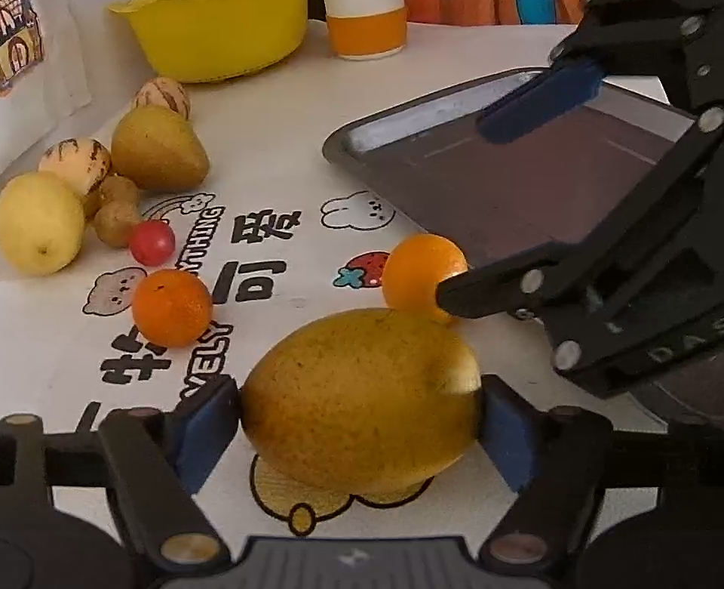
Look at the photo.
**the camera and the dark metal tray at (403, 127) more than 7 inches apart? Yes or no?**
yes

**Checking: how far is the large yellow-brown pear at (362, 399) from my camera right now (inches)? Reply in plain English.**
The camera is 5.1 inches from the large yellow-brown pear at (362, 399).

**How far does the camera sit from the yellow bowl at (219, 17) (inches)? Reply in plain English.**
I'd estimate 16.8 inches.

**camera distance: the spot at pixel (593, 342) less than the flower cup at (363, 6)? Yes or no?**
yes

**Measure how far the dark metal tray at (403, 127) and the orange at (422, 278) are from each other. (in inches) Reply in plain English.**
roughly 7.3 inches

**Work out how much farther the orange at (422, 278) lies from the camera than the spot at pixel (569, 422) does. (in inches) Reply in plain English.**
Around 4.0 inches deeper.

**Let me know the depth of the cherry tomato at (152, 244). (in inches) Reply in plain English.**
Roughly 10.4 inches.

**Need to know the nearer one: the spot at pixel (211, 272) or the spot at pixel (431, 269). Reply in plain English.**
That would be the spot at pixel (431, 269).

